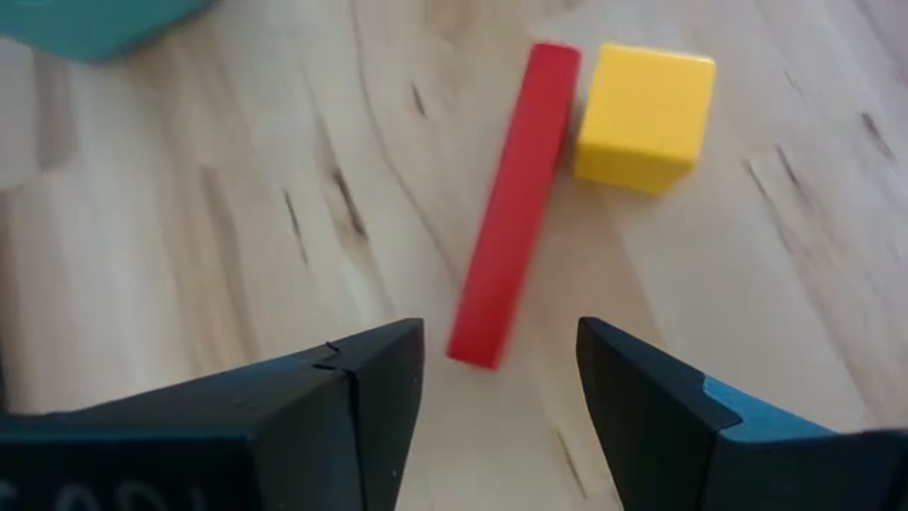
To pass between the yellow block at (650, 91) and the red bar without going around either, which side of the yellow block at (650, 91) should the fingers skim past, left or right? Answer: left
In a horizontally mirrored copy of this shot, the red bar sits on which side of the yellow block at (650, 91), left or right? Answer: right
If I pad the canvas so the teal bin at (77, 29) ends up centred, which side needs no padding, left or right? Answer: right
